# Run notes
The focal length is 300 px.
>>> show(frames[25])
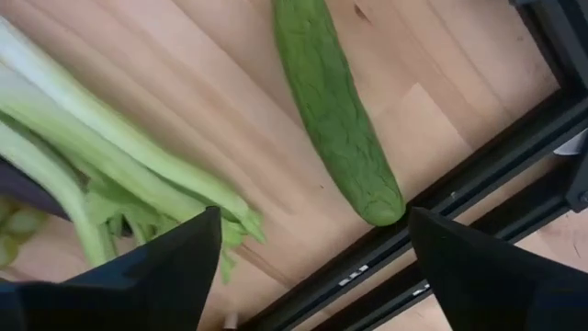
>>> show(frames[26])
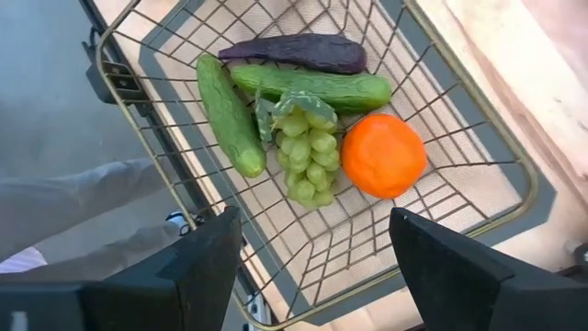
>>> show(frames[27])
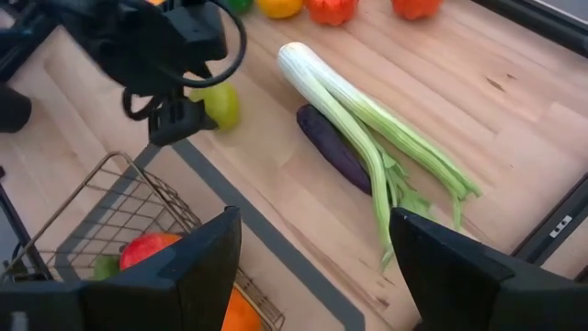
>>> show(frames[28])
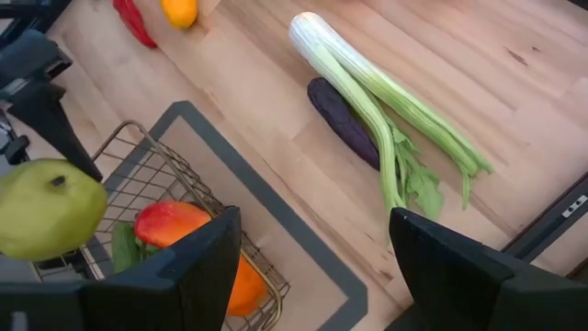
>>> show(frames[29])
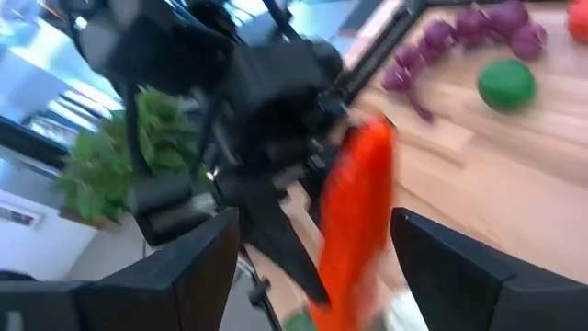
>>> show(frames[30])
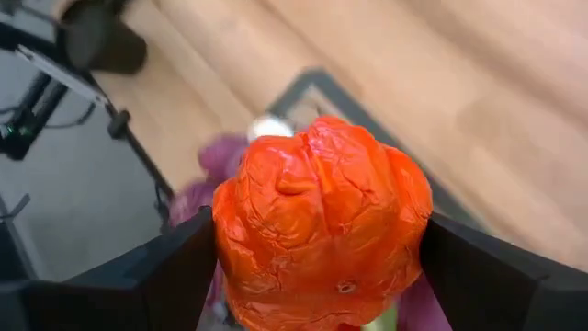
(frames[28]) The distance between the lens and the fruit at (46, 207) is 20.7 cm.
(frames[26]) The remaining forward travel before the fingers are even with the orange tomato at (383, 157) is 13.8 cm.
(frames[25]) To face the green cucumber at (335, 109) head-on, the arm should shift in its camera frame up.
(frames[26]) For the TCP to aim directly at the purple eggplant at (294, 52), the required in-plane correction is 0.9 cm left and 5.9 cm up.
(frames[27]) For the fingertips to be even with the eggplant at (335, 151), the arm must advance 26.4 cm.
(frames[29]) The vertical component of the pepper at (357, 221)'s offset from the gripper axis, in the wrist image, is 1.5 cm down.
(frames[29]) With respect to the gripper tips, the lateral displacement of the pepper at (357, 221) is 2.0 cm right.
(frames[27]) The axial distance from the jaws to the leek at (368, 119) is 27.3 cm.
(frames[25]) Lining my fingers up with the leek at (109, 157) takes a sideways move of 11.5 cm left.
